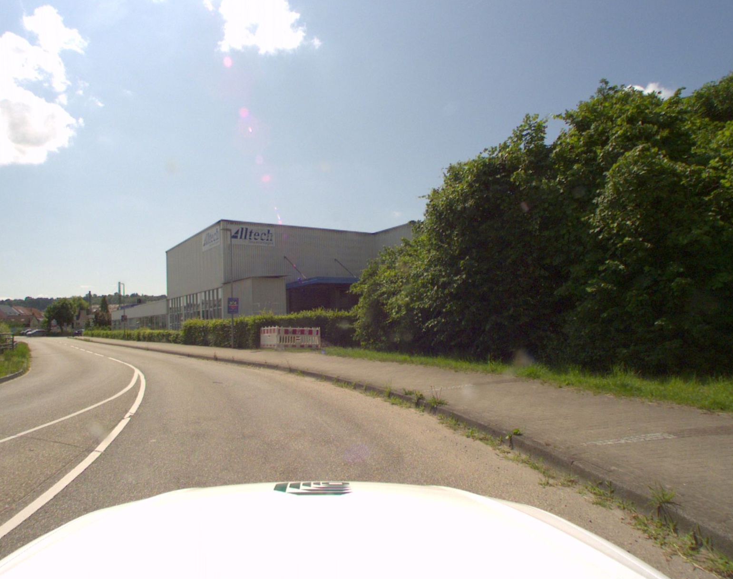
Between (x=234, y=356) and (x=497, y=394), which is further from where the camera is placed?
(x=234, y=356)

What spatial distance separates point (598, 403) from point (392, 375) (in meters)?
4.70

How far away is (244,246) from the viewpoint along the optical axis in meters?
35.0

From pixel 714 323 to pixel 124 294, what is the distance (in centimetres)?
5345

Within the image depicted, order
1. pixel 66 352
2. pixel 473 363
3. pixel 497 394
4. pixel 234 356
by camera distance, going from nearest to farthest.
pixel 497 394 < pixel 473 363 < pixel 234 356 < pixel 66 352

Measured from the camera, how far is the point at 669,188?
9.67 metres

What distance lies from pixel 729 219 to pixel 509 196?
163 inches

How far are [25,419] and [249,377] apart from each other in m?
5.97

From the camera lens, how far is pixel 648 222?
9.54 m

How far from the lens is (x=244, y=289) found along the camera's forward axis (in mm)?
30632

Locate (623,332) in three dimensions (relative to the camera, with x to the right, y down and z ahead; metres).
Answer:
(5.20, 0.92, 10.36)

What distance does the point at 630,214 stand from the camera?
950cm

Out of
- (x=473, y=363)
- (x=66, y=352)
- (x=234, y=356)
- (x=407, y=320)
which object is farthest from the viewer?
(x=66, y=352)

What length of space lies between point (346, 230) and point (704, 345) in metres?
33.2

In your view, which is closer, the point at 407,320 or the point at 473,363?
the point at 473,363

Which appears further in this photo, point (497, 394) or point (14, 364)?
point (14, 364)

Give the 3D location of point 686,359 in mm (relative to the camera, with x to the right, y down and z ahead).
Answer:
(5998, 1338, 9710)

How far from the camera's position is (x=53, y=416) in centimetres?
679

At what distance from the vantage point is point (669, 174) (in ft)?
31.6

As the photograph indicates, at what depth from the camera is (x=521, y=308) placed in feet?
40.8

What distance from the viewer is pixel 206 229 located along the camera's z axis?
36.6 metres

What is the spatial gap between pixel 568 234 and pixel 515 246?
148cm

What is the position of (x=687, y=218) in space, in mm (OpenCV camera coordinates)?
(5637, -1231, 9205)
